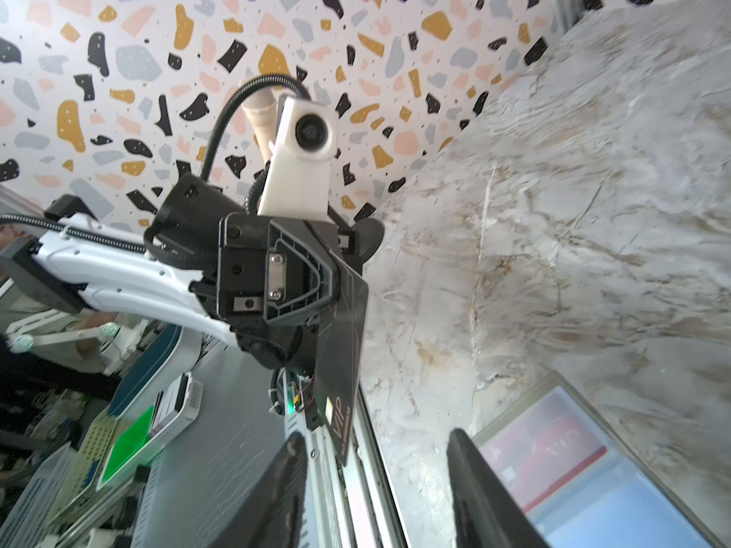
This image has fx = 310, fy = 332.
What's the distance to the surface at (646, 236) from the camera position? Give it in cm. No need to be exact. 30
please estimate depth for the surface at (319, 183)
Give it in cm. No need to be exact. 22
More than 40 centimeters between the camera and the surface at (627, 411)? Nope.
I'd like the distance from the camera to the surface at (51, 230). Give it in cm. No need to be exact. 35
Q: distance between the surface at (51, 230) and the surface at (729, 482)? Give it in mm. 622
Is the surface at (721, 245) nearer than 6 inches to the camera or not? Nope.
